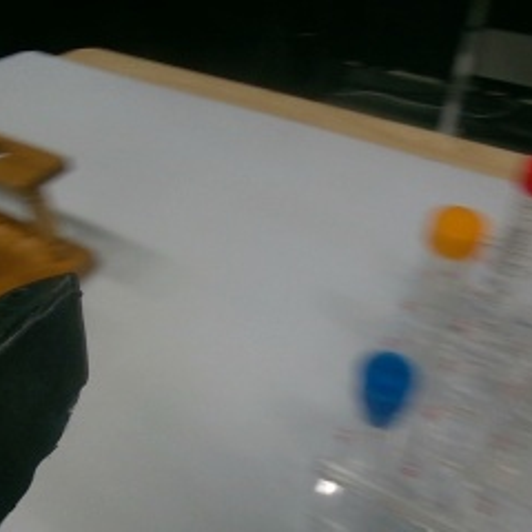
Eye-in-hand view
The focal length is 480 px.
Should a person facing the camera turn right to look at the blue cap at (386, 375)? No
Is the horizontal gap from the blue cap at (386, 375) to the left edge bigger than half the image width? Yes
